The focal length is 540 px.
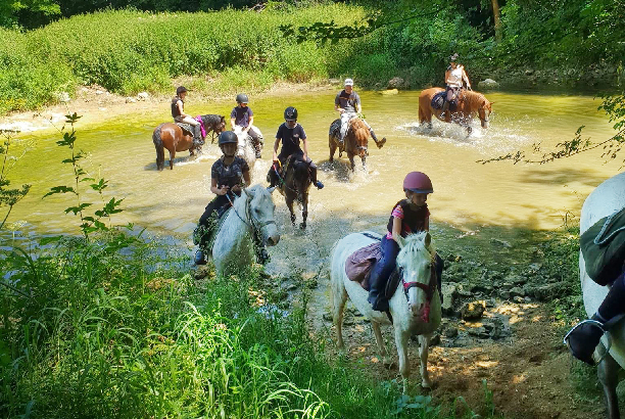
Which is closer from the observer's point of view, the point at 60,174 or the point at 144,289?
the point at 144,289

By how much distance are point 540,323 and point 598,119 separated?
44.7ft

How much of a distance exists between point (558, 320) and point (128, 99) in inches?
887

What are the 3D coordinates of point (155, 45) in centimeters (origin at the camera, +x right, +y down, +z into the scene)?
(-788, -824, 2723)

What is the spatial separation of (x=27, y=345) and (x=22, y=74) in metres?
22.3

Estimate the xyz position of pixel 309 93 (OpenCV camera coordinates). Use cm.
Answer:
(-13, -570, 2664)

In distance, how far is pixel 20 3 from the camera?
121ft

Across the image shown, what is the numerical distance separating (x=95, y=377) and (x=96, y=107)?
22.1m

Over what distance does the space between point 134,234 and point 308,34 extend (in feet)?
20.2

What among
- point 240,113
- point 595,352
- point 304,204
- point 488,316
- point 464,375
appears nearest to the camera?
point 595,352

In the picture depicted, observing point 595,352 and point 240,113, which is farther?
point 240,113

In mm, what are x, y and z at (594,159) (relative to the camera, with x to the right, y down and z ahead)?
(7025, -1232, 13484)

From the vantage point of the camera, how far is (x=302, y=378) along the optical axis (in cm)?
438

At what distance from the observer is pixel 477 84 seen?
2600cm

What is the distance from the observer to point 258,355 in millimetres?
4395

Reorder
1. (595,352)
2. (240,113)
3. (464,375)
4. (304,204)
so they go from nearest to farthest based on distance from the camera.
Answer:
(595,352) → (464,375) → (304,204) → (240,113)

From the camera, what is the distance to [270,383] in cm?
397

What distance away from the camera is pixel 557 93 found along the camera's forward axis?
75.2 feet

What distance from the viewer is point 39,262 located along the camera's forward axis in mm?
5215

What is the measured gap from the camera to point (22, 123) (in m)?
20.5

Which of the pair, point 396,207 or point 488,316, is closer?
point 396,207

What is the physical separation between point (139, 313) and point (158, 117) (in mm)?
18559

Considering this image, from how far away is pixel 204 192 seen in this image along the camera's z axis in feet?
42.2
